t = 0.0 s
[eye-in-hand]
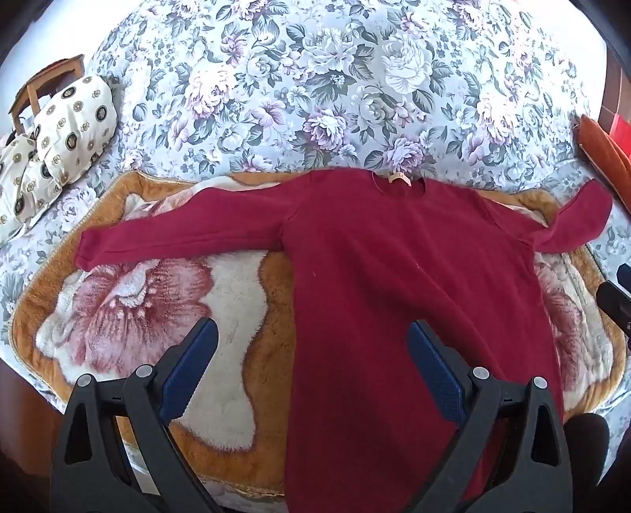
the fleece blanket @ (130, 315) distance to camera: 22.6 cm
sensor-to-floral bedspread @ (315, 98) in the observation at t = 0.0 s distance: 37.0 cm
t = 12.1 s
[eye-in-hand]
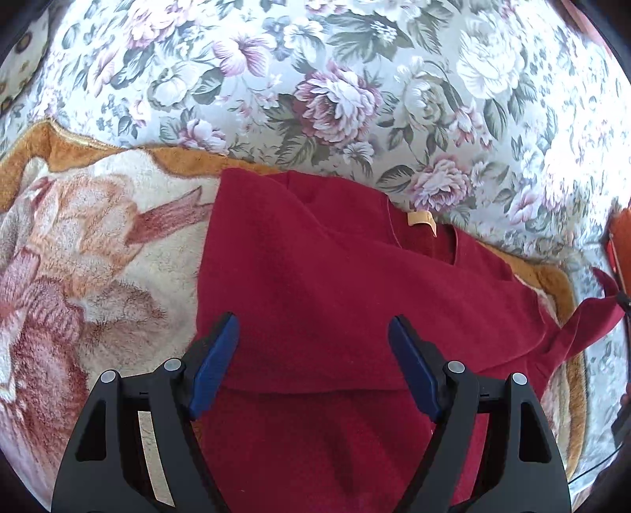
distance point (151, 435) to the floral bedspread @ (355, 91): 31.9 cm
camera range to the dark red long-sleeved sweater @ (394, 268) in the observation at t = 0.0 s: 25.2 cm
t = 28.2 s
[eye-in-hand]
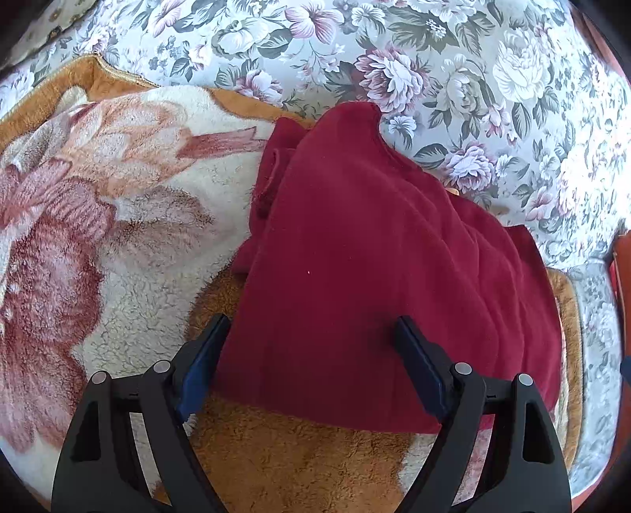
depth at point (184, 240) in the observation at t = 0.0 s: 29.0 cm
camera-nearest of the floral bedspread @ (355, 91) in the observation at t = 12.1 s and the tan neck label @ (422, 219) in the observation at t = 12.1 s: the floral bedspread
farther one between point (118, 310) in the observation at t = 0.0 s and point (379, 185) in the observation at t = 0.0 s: point (379, 185) in the observation at t = 0.0 s
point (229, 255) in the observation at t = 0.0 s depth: 29.5 cm
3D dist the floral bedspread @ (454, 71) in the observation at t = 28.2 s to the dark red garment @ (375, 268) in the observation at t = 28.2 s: 26.4 cm
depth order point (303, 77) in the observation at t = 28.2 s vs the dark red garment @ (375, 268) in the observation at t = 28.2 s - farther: point (303, 77) in the observation at t = 28.2 s
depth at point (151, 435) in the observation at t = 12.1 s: 9.3 cm
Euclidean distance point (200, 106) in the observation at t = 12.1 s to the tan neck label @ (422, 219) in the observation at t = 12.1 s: 27.0 cm
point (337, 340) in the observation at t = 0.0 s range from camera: 20.0 cm
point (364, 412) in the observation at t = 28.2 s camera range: 9.9 cm
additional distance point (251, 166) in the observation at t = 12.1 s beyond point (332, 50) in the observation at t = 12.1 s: 7.0 cm
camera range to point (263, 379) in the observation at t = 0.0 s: 19.5 cm
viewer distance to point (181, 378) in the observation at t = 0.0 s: 7.1 cm
